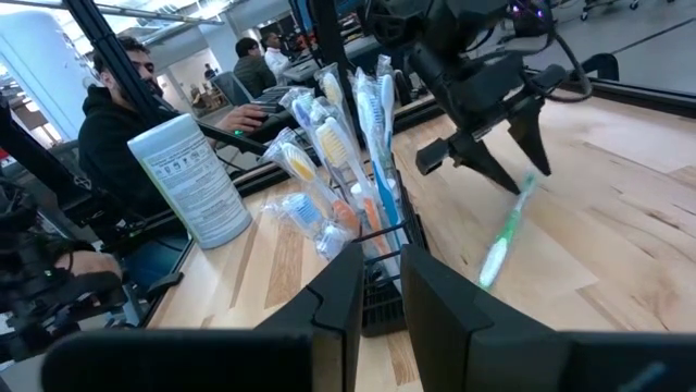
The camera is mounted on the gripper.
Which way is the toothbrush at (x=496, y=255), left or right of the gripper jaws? right
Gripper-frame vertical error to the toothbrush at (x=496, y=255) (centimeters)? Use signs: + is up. -11.0
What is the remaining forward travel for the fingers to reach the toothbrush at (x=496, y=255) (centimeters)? 19.4
